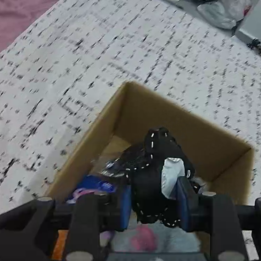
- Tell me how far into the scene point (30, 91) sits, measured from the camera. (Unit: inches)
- Roughly 13.3 in.
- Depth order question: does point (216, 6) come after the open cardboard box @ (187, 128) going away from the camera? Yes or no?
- yes
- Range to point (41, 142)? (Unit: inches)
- Estimated at 11.5 in.
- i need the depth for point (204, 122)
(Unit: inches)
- 10.1 in from the camera.
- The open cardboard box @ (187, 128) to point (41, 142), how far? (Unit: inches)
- roughly 6.6 in
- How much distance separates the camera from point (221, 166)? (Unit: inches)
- Approximately 11.3 in.
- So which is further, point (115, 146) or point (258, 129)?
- Point (258, 129) lies farther out.
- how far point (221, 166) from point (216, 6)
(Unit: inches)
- Roughly 56.7 in.
